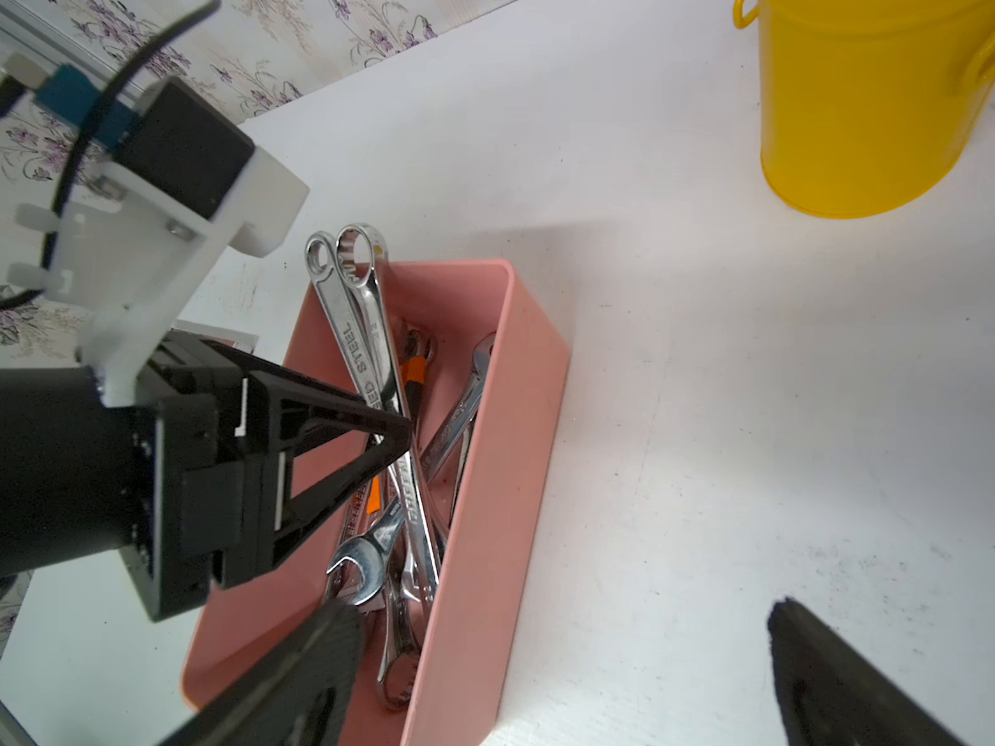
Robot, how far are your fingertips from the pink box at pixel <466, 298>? That's about 7.6 inches.
